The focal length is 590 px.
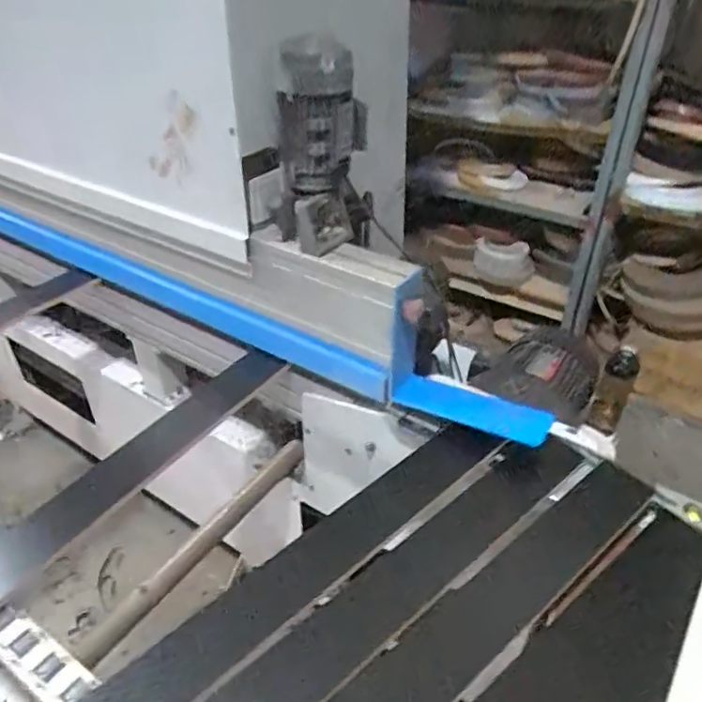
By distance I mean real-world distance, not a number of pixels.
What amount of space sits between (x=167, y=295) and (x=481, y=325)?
5.811 ft

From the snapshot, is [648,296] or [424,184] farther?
[424,184]

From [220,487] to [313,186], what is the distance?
113.9 cm

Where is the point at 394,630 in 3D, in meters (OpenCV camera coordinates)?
(0.050, 0.322, 0.677)

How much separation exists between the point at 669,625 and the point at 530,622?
19.5 cm

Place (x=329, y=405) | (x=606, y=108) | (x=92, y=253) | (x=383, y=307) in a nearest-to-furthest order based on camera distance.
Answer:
(x=383, y=307), (x=329, y=405), (x=92, y=253), (x=606, y=108)

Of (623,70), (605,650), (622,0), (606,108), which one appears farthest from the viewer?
(622,0)

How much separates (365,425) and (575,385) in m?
0.467

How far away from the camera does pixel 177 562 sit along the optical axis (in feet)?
3.301

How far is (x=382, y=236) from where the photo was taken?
117.1 cm

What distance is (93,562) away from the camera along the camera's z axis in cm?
169.8

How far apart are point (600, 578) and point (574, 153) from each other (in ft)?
5.683

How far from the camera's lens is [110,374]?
1.537 metres

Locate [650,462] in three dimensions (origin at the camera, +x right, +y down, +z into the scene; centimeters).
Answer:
(96.6, 35.8, 188.8)

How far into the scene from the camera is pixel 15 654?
0.685 metres

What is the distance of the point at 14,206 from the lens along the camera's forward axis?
1.463m

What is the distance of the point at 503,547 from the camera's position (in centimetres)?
78.1

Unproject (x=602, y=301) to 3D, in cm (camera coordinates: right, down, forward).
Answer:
(94.8, -18.5, 220.5)

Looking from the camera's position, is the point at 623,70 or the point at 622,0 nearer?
the point at 623,70

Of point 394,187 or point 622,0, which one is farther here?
point 622,0

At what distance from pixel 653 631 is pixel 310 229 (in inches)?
28.68

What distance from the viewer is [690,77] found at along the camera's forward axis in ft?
6.087

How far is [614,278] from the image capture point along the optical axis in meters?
2.129
